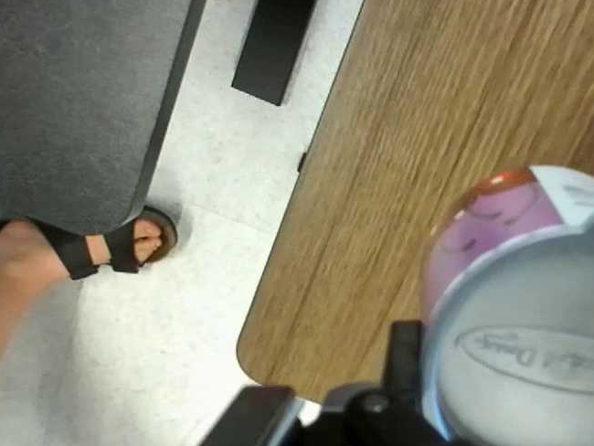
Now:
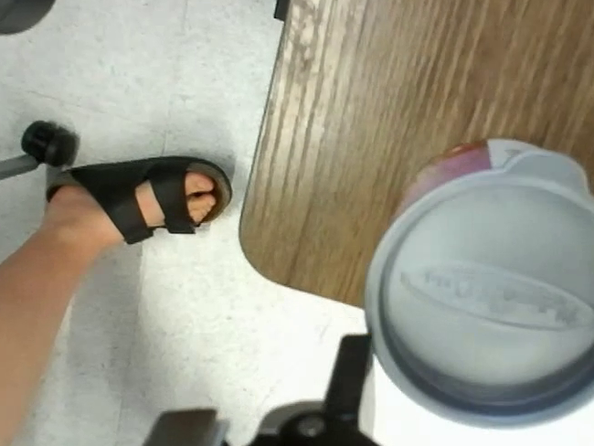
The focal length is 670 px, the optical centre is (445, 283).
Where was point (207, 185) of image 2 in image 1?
[155, 231]
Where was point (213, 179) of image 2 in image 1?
[161, 226]
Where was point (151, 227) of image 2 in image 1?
[96, 264]
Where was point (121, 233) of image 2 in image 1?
[68, 269]
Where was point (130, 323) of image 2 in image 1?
[63, 352]
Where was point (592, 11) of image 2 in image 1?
hidden
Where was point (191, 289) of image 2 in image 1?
[128, 323]
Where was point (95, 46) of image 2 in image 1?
hidden
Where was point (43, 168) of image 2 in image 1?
out of view
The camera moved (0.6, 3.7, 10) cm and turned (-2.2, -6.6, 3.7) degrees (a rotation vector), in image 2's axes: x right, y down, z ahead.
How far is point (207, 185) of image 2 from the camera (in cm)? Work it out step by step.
Same point in image 1: (155, 231)
Lens distortion: small
Corrected for the turn = (155, 231) rotated by (2.2, 6.6, -3.7) degrees = (238, 223)
Shift in y = 223 - 185 = 38 px
Pixels from centre = 223 - 283 = -60 px
Depth = (focal length * move down - pixels from centre * move ahead) / shift = (670 * 3.7 - (-60) * 10) / 38 = (2479 - (-600)) / 38 = 3079 / 38 = 81.0 cm
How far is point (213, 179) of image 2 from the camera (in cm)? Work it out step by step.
Same point in image 1: (161, 226)
Lens distortion: small
Corrected for the turn = (161, 226) rotated by (2.2, 6.6, -3.7) degrees = (244, 218)
Shift in y = 218 - 179 = 39 px
Pixels from centre = 218 - 283 = -65 px
Depth = (focal length * move down - pixels from centre * move ahead) / shift = (670 * 3.7 - (-65) * 10) / 39 = (2479 - (-650)) / 39 = 3129 / 39 = 80.2 cm
